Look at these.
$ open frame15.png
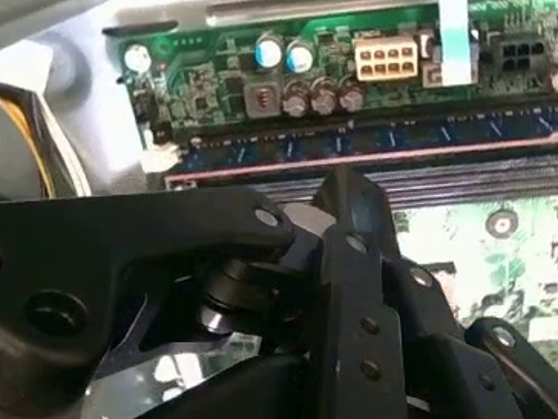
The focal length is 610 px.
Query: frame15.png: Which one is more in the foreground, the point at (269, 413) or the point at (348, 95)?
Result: the point at (269, 413)
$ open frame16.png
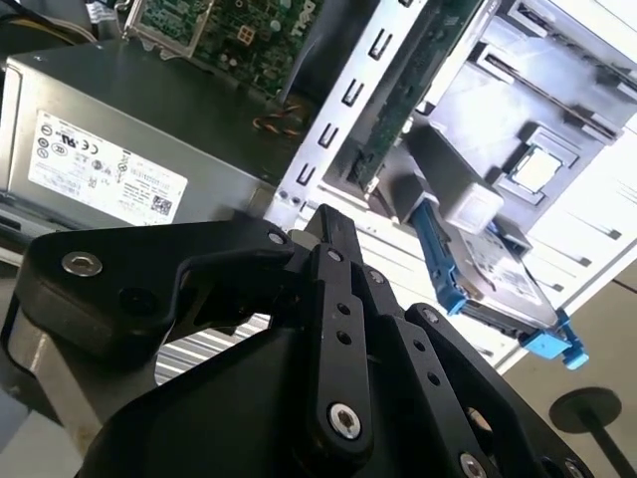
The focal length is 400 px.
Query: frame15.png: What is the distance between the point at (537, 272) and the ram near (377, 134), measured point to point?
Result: approx. 9.3 centimetres
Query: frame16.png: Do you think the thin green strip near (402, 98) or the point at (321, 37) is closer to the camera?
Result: the point at (321, 37)
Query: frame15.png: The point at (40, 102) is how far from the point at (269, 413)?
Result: approx. 16.9 centimetres
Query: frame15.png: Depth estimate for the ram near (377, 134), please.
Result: approx. 18.4 centimetres
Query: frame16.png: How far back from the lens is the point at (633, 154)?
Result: approx. 36.3 centimetres
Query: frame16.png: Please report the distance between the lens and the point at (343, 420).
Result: approx. 6.3 centimetres
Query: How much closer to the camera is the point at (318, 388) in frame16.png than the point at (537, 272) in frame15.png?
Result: 16.0 centimetres
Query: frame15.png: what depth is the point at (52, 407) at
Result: approx. 6.9 centimetres
